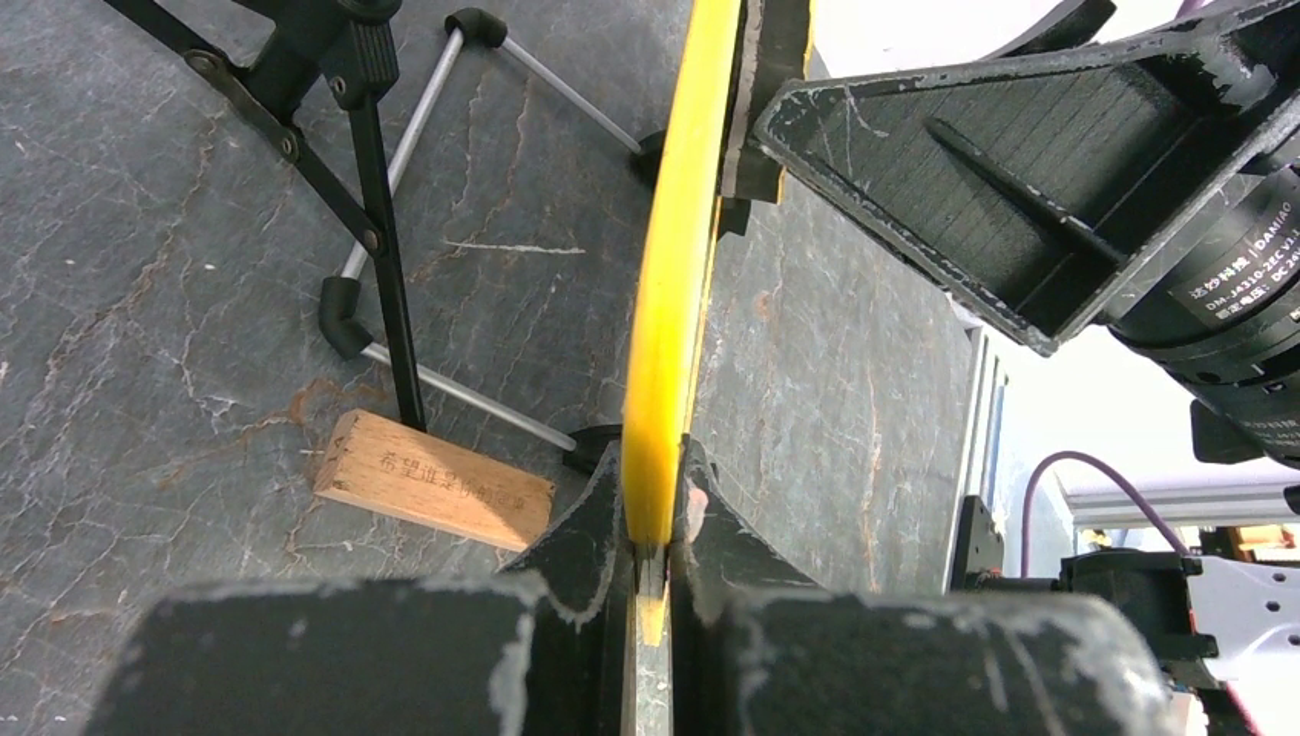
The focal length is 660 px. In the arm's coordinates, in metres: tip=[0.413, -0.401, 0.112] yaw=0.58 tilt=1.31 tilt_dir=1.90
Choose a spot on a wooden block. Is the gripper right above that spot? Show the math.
Wooden block: at (394, 471)
Spot straight below the gripper: (460, 494)
Gap right in the image ≈ -0.022 m
Gap up in the image ≈ 0.005 m
Image right, in the arm's axes = (cos(yaw), sin(yaw)) = (cos(0.58), sin(0.58)) = (0.836, 0.548)
Image up, in the arm's axes = (-sin(yaw), cos(yaw)) = (-0.548, 0.836)
Move = gap right × image right + gap up × image up = -0.022 × (0.836, 0.548) + 0.005 × (-0.548, 0.836) = (-0.021, -0.008) m
New position = tip + move = (0.413, -0.401) + (-0.021, -0.008) = (0.392, -0.409) m
Length of the move = √((-0.021)² + (-0.008)²) = 0.022 m
Lined up (within 0.02 m)? 0.022 ≥ 0.02, so no
